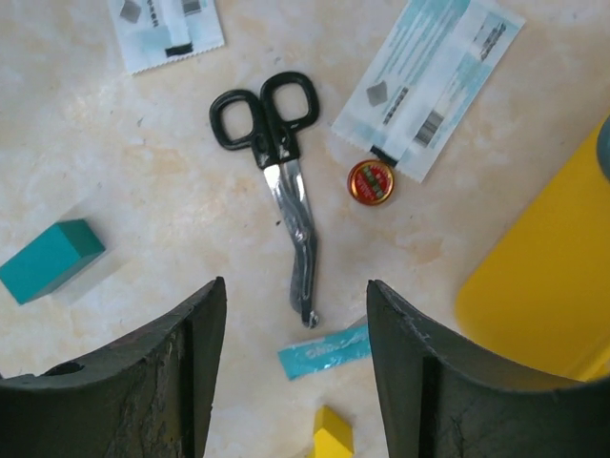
### Between the point at (562, 363) and the small red round tin seen at (371, 181), what's closest to the camera? Tell me briefly.
The point at (562, 363), I think.

### Tell me the distance from the viewpoint to the point at (435, 54). Tell me briefly.
It's 8.8 inches away.

### Depth to the point at (410, 95), please. Tell me briefly.
Around 9.0 inches.

### The point at (423, 214) nearer to the lens than the point at (402, 369)? Yes or no?
No.

### Guess how far the teal sachet seen at (322, 351) is from the lens. Tell me briefly.
The depth is 9.7 inches.

